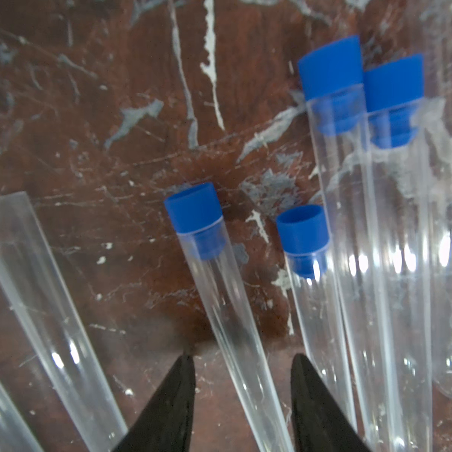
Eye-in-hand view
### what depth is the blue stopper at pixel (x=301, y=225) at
It's about 3.0 inches away.

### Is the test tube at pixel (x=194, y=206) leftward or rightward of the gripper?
It's left for the test tube at pixel (x=194, y=206).

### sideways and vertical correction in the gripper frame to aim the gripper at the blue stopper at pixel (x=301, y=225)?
It's 0.7 inches right and 2.1 inches up in the gripper's frame.

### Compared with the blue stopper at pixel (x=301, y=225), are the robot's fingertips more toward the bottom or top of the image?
The robot's fingertips are nearer the bottom of the image than the blue stopper at pixel (x=301, y=225).

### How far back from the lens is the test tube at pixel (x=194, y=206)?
That's 2.8 inches.

